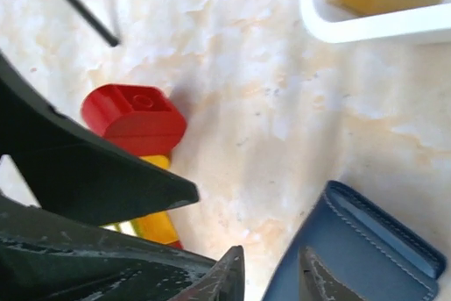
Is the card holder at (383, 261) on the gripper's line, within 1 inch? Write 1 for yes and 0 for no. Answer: 0
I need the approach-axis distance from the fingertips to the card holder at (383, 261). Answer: Only counting the approach direction, the card holder at (383, 261) is forward of the fingertip plane by 0.013 meters.
